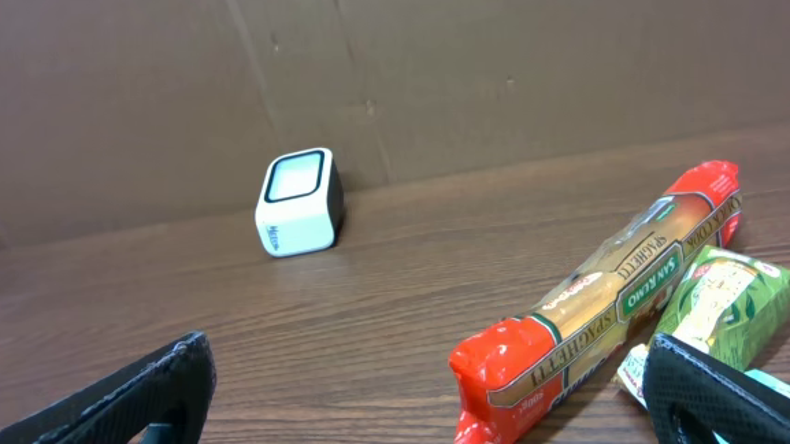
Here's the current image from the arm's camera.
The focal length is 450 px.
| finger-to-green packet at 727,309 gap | 23.2 cm |
